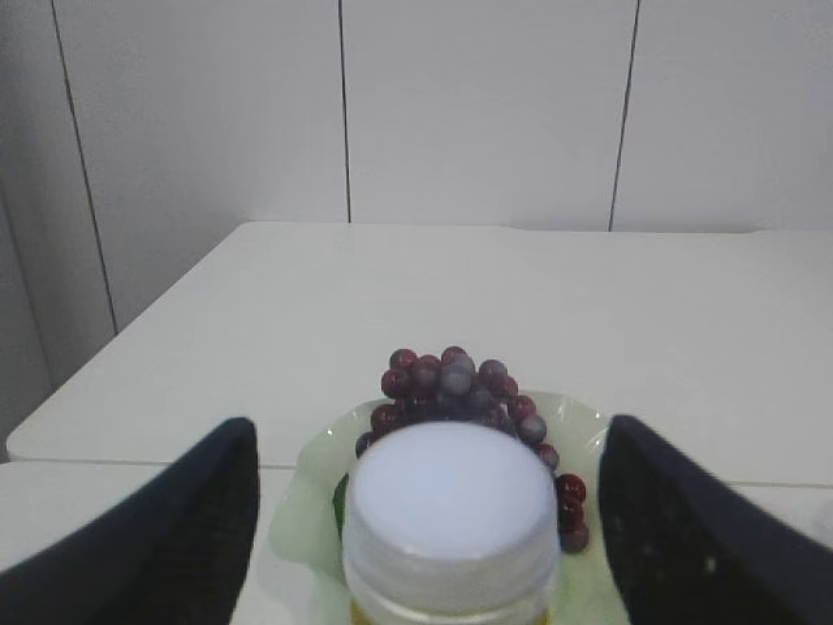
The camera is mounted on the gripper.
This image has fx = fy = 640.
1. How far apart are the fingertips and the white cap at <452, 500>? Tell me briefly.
The separation between the fingertips and the white cap at <452, 500> measures 0.3 inches.
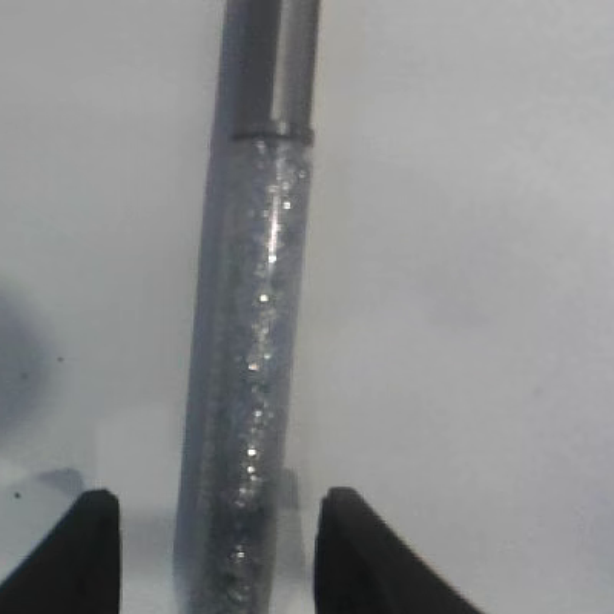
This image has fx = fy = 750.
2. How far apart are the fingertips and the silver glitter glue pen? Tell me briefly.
The separation between the fingertips and the silver glitter glue pen measures 1.0 inches.
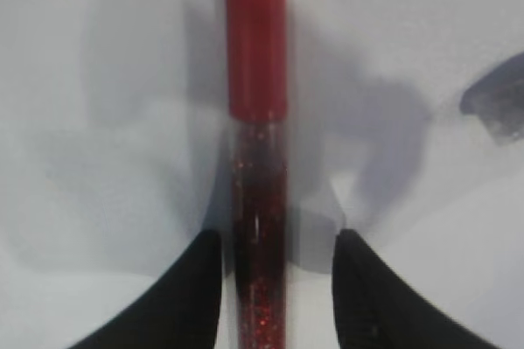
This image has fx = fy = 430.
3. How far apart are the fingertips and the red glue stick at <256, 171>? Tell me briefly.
The separation between the fingertips and the red glue stick at <256, 171> measures 1.2 inches.
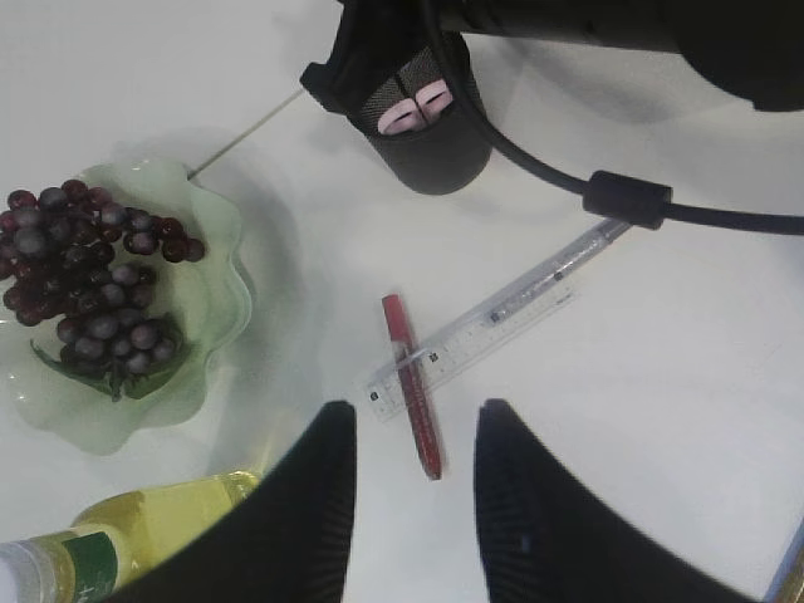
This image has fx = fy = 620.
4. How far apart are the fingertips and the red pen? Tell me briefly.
The separation between the fingertips and the red pen measures 12.2 inches.
